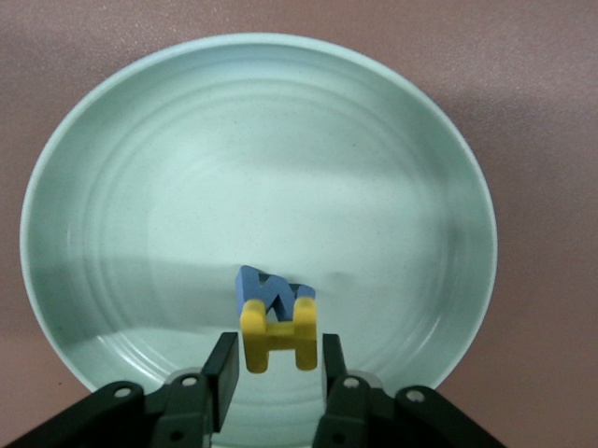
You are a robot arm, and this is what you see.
(1) please estimate depth for the surface at <516, 166>
1) 10.0 inches 2) 6.7 inches
Solution: 2)
(2) Taking depth into account, what's the distance between the surface at <150, 94> and the surface at <313, 72>?
1) 0.5 inches 2) 1.1 inches 3) 0.2 inches 4) 2.4 inches
Solution: 4)
(3) Along the viewing direction, how far away is the surface at <445, 327>?
1) 7.0 inches 2) 4.0 inches
Solution: 1)
(4) Give me the depth of the surface at <313, 72>.
1) 5.3 inches 2) 3.5 inches
Solution: 1)
(5) So how far away from us is the surface at <150, 94> in this picture?
1) 5.3 inches 2) 10.1 inches
Solution: 1)
(6) Can you tell me whether the surface at <397, 363> or the surface at <477, 221> is closer to the camera?
1) the surface at <477, 221> 2) the surface at <397, 363>
Solution: 1)
